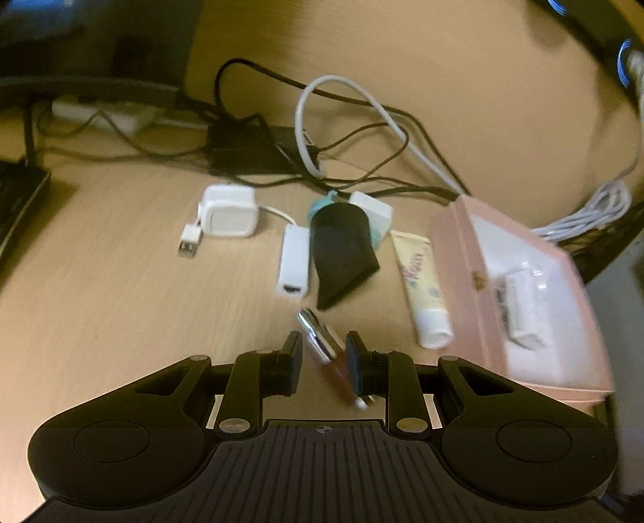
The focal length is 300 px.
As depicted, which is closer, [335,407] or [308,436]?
[308,436]

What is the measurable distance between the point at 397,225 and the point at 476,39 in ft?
0.760

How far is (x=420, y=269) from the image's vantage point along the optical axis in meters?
0.257

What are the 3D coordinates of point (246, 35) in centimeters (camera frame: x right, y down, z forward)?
(-8.3, -25.0, 24.9)

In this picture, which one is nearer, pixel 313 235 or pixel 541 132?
pixel 313 235

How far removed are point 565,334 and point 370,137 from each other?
340mm

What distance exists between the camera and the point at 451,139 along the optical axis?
30.9 centimetres

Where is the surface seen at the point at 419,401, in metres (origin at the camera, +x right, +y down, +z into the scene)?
(0.025, 0.036, 0.069)

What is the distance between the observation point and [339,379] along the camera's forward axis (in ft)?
0.603

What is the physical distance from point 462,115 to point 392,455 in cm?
34.4

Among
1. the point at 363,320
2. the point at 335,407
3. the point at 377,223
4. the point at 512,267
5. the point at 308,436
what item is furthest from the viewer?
the point at 512,267

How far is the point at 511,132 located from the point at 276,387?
36.5 centimetres

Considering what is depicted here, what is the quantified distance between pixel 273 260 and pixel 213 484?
0.201 metres

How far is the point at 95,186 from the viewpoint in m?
0.219

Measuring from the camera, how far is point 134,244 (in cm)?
20.1

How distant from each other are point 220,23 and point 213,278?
28.0 cm

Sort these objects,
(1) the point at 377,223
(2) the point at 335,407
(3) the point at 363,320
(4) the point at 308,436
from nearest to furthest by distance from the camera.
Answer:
1. (4) the point at 308,436
2. (2) the point at 335,407
3. (3) the point at 363,320
4. (1) the point at 377,223

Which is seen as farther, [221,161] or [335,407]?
[221,161]

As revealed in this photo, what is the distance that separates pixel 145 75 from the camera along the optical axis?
6.22 inches

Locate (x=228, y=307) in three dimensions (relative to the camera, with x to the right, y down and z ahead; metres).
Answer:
(-0.066, 0.030, 0.199)

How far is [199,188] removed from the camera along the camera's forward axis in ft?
0.849

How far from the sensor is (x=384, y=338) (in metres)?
0.223

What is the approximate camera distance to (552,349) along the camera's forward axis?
0.911 feet
